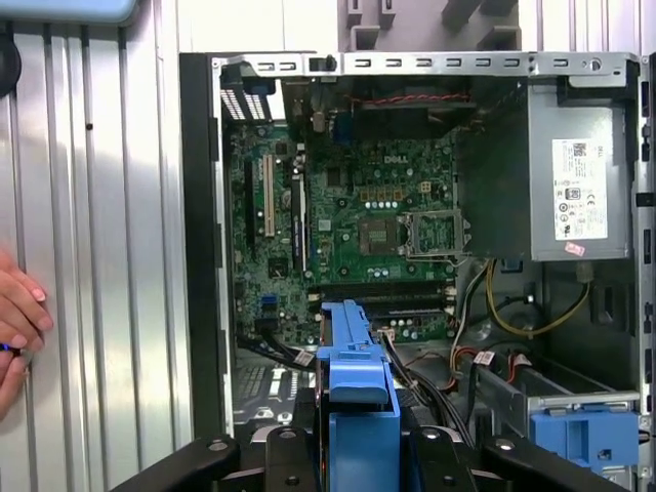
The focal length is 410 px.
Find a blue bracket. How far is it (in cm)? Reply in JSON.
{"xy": [363, 410], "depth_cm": 12.7}
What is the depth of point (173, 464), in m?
0.098
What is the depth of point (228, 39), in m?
0.455
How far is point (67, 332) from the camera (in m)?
0.453
